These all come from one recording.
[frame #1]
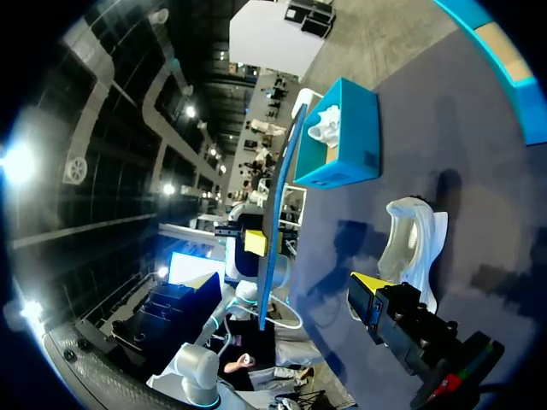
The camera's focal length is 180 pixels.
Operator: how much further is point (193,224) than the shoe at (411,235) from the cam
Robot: around 6.19 meters
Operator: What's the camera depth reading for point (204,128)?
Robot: around 6.47 meters
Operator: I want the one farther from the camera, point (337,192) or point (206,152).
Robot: point (206,152)
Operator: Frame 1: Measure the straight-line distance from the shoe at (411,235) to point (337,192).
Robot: around 0.41 meters
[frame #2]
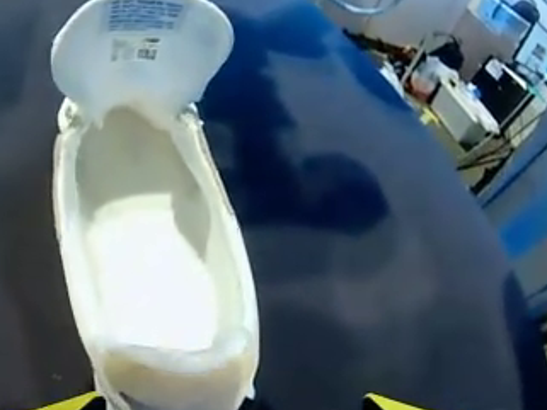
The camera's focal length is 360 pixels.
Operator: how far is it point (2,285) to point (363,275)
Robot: around 0.27 meters
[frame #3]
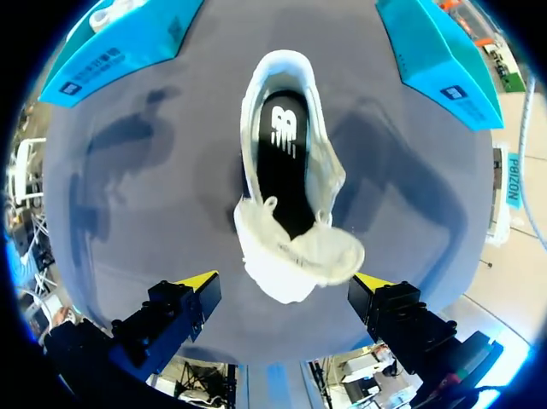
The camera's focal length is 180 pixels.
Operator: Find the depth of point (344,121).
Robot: around 0.23 meters
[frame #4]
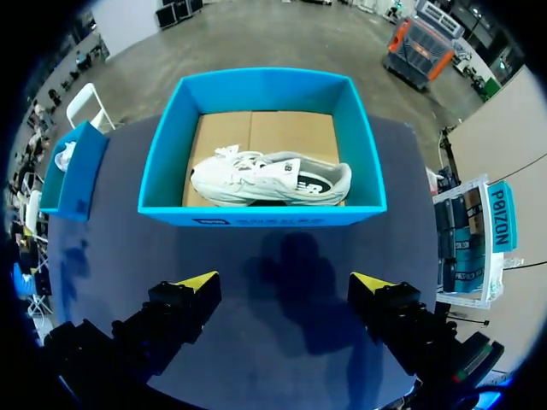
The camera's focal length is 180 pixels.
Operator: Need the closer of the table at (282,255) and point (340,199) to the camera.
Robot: point (340,199)
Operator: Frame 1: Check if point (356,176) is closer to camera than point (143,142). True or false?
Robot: true
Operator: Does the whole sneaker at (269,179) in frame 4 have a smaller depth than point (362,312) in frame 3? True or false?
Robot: false
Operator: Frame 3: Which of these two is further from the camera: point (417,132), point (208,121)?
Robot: point (417,132)
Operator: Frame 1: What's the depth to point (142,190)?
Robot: around 4.43 meters
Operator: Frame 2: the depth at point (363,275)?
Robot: around 0.28 meters
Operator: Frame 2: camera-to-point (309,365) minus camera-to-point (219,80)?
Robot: around -0.16 meters
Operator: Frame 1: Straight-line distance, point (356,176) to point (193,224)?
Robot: around 7.16 meters
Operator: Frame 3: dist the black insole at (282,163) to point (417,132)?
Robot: around 0.28 meters
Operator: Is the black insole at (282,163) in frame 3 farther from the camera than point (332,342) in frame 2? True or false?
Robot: false
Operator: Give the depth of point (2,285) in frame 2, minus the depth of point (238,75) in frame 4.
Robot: -0.10 meters
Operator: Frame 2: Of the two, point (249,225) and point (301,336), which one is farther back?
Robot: point (249,225)
